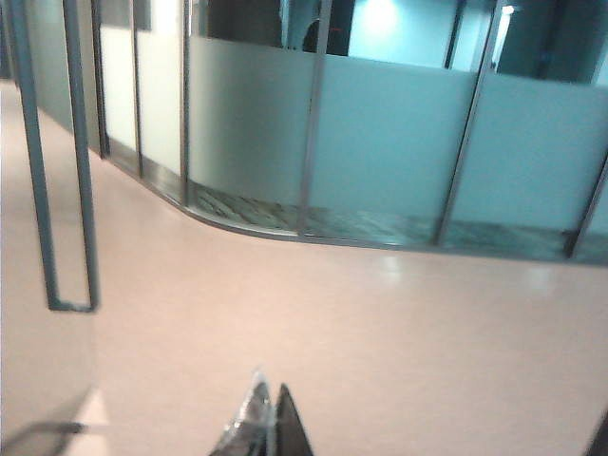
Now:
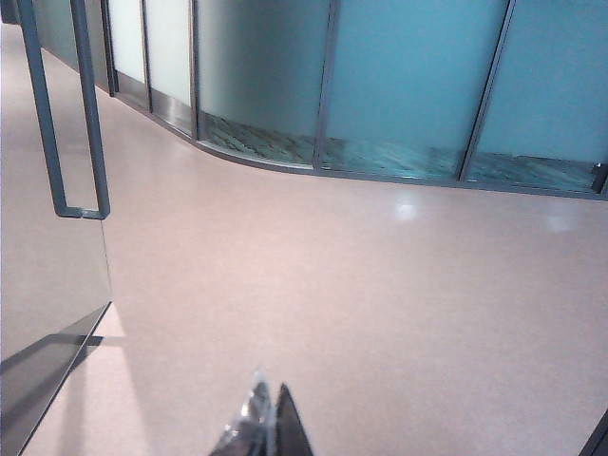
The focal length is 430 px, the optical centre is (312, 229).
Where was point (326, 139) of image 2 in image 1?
[309, 206]
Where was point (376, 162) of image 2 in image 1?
[358, 228]
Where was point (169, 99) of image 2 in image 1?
[159, 166]
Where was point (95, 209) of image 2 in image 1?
[86, 301]
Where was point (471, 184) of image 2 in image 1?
[449, 250]
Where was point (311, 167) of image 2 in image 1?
[295, 234]
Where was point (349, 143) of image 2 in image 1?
[331, 209]
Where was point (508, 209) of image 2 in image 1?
[484, 274]
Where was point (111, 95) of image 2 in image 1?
[102, 158]
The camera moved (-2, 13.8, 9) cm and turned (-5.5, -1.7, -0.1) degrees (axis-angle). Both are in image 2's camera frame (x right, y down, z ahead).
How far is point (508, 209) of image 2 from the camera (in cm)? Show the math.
Same point in image 1: (484, 274)
Lens distortion: small
Corrected for the turn = (484, 274) rotated by (5.5, 1.7, 0.1) degrees = (498, 233)
Parallax in y = 233 - 209 = 24 px
Pixels from centre = 233 - 229 = 4 px
Depth = (focal length * move down - pixels from centre * move ahead) / parallax = (430 * 13.8 - 4 * 9) / 24 = (5934 - 36) / 24 = 5898 / 24 = 245.8 cm
